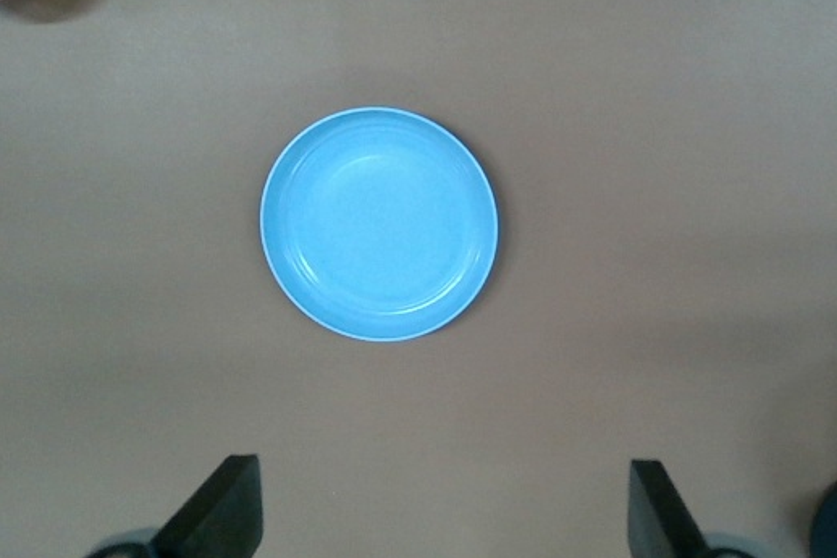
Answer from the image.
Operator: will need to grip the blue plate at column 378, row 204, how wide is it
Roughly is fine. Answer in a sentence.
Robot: Measured across, the blue plate at column 378, row 204 comes to 200 mm.
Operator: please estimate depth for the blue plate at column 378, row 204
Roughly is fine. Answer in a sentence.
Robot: The blue plate at column 378, row 204 appears at a camera distance of 538 mm.
